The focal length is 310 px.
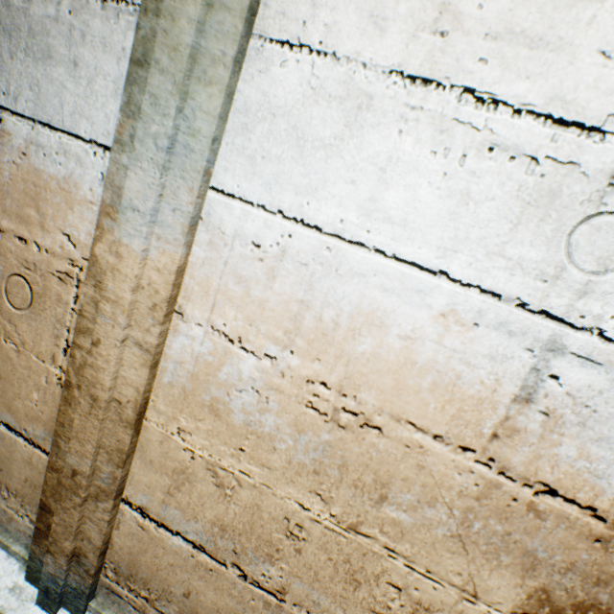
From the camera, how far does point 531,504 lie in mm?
667

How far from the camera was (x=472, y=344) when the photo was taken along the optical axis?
0.65 meters

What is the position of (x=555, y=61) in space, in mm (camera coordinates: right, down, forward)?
(445, -438, 549)

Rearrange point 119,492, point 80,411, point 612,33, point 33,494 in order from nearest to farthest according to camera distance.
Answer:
point 612,33
point 80,411
point 119,492
point 33,494

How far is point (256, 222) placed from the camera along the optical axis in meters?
0.73

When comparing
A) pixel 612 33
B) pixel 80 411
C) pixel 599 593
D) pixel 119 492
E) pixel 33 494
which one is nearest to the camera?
pixel 612 33

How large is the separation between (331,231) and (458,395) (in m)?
0.46

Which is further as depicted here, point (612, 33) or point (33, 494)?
point (33, 494)

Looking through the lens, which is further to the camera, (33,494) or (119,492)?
(33,494)

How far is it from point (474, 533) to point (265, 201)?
91 cm

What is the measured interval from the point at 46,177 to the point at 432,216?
1030 mm

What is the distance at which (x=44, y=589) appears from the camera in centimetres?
104

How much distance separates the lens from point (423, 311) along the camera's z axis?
0.67m

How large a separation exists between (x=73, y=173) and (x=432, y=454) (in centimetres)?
117

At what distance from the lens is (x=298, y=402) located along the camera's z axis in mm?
769

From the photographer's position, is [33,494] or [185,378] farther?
[33,494]

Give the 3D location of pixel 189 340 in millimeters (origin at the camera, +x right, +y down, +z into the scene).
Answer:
(-315, 89, 822)

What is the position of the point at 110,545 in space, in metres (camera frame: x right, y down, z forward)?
(-0.65, 0.78, 1.01)

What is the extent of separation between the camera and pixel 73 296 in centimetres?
90

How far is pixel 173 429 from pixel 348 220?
2.45ft

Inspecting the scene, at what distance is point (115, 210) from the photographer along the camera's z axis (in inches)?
30.6

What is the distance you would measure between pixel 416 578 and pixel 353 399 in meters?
0.48

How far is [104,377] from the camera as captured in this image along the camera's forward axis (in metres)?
0.83
